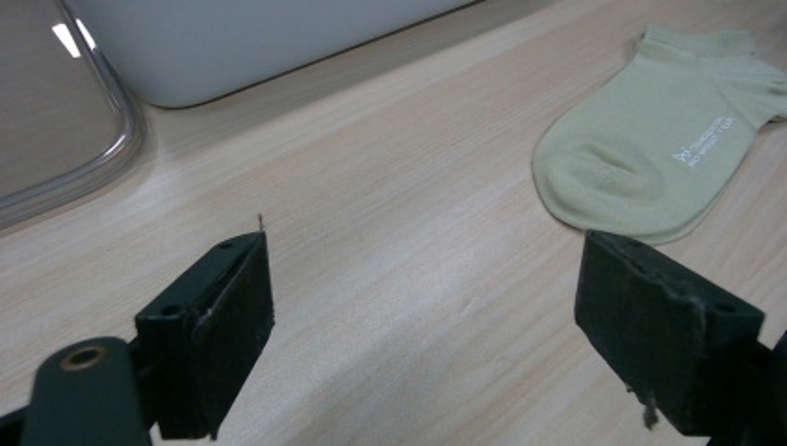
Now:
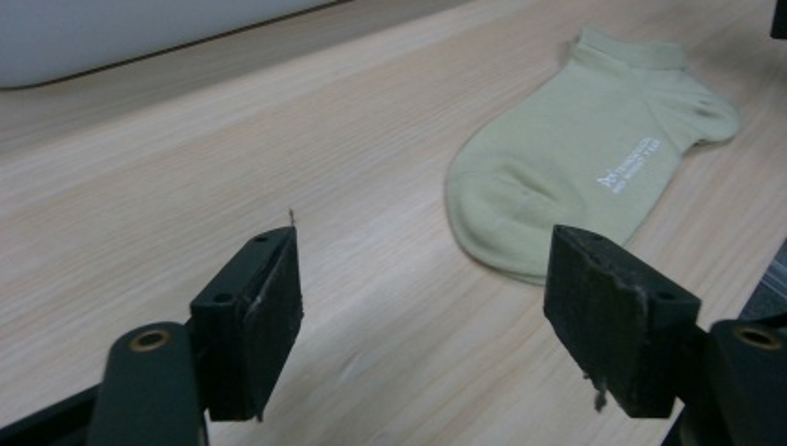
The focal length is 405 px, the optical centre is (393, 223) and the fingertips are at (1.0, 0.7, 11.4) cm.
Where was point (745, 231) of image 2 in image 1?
out of view
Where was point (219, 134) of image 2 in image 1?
[341, 132]
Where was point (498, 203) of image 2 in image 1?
[582, 176]
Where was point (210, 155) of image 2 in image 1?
[336, 148]
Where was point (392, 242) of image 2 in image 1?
[490, 212]
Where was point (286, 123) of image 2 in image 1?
[392, 121]
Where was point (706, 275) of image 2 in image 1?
out of view
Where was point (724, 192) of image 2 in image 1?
out of view
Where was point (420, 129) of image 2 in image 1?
[505, 120]
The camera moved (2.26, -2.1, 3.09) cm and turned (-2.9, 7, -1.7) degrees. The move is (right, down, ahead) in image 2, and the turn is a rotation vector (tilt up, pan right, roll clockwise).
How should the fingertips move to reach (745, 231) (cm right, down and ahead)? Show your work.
Same point in image 1: out of view, so can't triangulate
Depth by eye ≈ 18.8 cm
Right of the camera ≈ 16.5 cm
Down from the camera ≈ 0.4 cm
From the fingertips = (right, down, depth) − fingertips = (16.5, 0.4, 18.8) − (1.0, 0.7, 11.4) = (15.5, -0.3, 7.4) cm
Between the fingers? no
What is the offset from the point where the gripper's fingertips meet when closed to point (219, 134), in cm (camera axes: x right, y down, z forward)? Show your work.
Same point in image 1: (341, 132)
Lens distortion: small
Without the rotation = (341, 132) rotated by (2.9, -7, 1.7) degrees = (292, 105)
Shift in x = 292 − 219 = 73 px
Pixels from centre = 292 − 393 = -101 px
Depth = (focal length × move right − pixels from centre × move ahead) / shift = (405 × 2.26 − (-101) × 3.09) / 73 = (915.3 − (-312.09)) / 73 = 1227.39 / 73 = 16.8 cm
Right of the camera = (x − centre x) × depth / focal length = (219 − 393) × 16.8 / 405 = -7.2 cm
Down from the camera = (y − centre y) × depth / focal length = (134 − 223) × 16.8 / 405 = -3.7 cm
From the fingertips = (right, down, depth) − fingertips = (-7.2, -3.7, 16.8) − (1.0, 0.7, 11.4) = (-8.2, -4.4, 5.4) cm
Between the fingers? no
